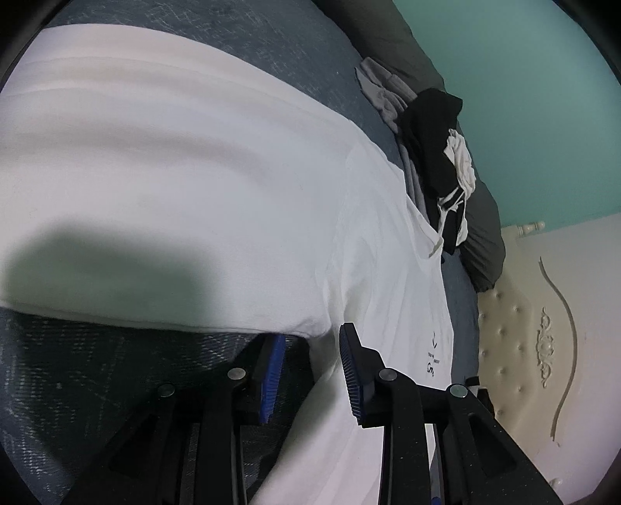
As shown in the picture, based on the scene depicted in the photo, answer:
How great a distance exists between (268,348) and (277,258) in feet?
0.14

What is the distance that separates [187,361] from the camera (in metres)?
0.07

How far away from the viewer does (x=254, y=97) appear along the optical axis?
0.376 feet

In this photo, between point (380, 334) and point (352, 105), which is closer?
point (380, 334)

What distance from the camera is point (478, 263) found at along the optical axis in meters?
0.88

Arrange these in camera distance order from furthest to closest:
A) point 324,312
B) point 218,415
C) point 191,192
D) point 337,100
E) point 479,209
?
point 479,209 > point 337,100 > point 324,312 > point 191,192 > point 218,415

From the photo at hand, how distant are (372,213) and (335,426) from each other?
175 mm

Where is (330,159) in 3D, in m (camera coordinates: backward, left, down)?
(-0.174, -0.015, -0.081)

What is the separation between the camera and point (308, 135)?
15.6cm

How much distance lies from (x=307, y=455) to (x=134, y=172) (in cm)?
14.8

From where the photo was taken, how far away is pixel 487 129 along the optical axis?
0.70m

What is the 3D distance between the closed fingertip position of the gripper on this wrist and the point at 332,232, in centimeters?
6.3

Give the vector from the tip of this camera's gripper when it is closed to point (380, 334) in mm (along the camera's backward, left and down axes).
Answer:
(-57, -58, 24)

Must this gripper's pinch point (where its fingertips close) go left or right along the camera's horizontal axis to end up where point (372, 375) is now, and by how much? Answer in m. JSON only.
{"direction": "right", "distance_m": 0.021}

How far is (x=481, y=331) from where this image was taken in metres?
0.92

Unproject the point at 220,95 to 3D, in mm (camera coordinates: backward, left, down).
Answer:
(-94, 47, -87)

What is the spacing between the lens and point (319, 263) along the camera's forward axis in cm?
13.9

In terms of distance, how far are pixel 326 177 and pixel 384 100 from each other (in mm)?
375

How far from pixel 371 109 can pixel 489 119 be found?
804 mm

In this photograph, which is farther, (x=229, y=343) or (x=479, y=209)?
(x=479, y=209)

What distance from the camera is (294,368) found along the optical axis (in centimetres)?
11.9

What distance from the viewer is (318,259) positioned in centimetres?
13.9

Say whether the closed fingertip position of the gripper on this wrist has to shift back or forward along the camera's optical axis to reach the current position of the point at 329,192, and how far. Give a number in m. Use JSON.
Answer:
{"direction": "forward", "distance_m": 0.034}

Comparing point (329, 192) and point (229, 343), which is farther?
point (329, 192)

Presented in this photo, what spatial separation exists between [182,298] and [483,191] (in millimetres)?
1065

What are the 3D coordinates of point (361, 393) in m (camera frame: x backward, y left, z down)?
(-0.066, -0.016, 0.041)

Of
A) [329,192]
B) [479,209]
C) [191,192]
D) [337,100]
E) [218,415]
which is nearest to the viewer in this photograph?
[218,415]
